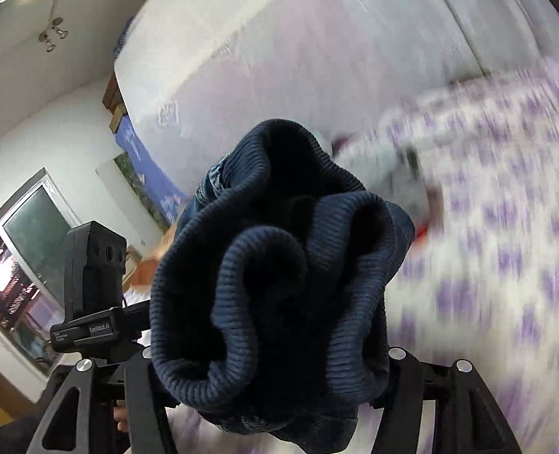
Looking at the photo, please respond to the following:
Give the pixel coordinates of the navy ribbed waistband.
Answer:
[273, 258]

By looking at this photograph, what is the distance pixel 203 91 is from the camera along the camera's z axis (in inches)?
32.78

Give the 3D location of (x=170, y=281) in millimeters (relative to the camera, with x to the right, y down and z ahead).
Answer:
(-33, 16, 68)

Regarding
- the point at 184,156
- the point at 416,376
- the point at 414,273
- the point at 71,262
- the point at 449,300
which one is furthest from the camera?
the point at 184,156

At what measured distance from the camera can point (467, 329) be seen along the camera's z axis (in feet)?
0.59

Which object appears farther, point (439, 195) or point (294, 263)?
point (439, 195)

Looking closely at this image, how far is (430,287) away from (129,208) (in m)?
1.94

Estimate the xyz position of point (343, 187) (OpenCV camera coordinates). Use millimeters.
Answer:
(24, -15, 89)

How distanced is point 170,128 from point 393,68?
990mm

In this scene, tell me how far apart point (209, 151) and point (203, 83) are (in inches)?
12.41

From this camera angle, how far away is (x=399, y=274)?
297mm

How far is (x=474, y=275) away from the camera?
218mm

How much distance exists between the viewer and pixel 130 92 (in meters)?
1.04

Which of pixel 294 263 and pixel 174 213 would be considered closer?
pixel 294 263

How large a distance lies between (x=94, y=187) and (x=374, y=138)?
1.85 meters

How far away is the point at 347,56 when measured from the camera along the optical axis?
54.5cm

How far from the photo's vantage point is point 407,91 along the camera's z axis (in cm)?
51.9

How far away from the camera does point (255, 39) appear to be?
0.62 meters
